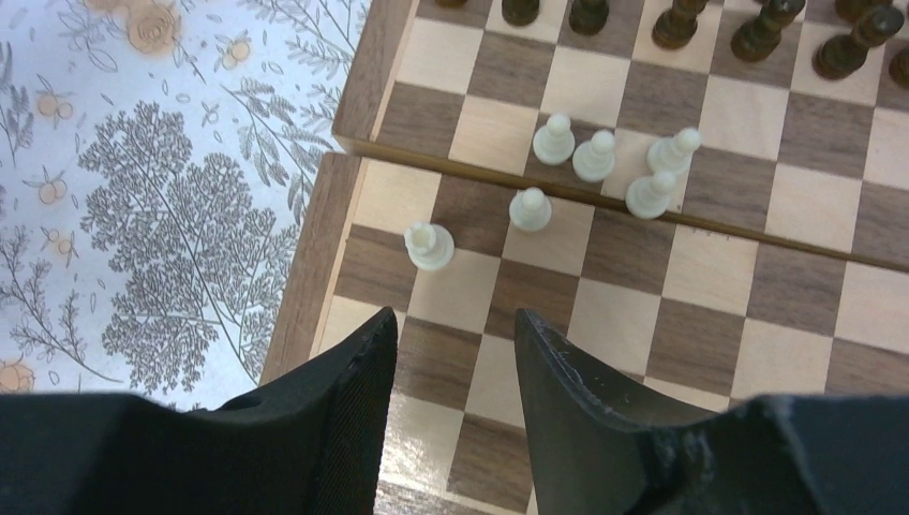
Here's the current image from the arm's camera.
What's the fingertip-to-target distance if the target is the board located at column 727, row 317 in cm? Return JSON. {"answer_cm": 10.1}
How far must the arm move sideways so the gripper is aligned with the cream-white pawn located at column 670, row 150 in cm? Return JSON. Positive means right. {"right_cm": 7.8}
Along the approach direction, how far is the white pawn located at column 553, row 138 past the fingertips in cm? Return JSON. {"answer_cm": 6.1}
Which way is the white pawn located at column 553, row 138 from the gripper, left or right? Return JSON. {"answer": "right"}
